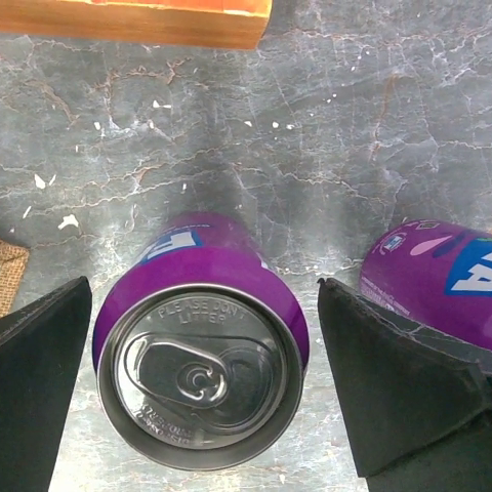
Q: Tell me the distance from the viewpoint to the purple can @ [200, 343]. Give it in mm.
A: 101 mm
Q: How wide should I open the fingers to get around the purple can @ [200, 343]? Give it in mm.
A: 59 mm
